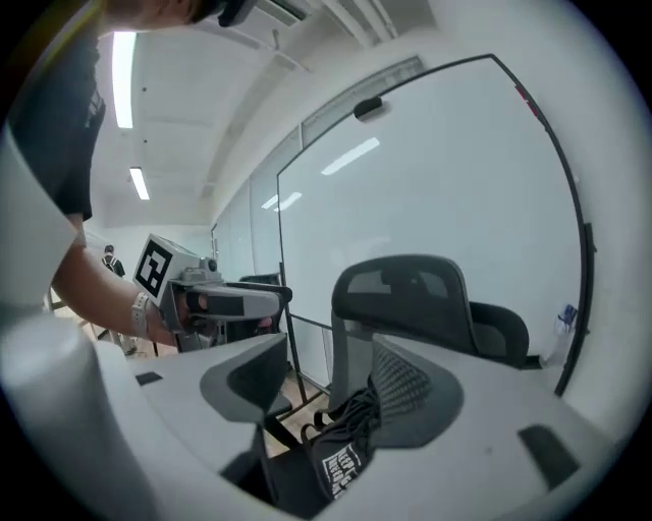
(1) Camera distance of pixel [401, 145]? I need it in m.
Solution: Approximately 0.390 metres.
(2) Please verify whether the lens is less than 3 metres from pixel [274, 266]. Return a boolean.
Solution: True
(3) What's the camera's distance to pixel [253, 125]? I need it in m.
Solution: I'd estimate 1.824 metres.
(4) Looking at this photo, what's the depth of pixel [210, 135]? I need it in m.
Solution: It's roughly 1.862 metres from the lens.
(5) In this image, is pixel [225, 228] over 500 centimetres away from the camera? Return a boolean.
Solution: False
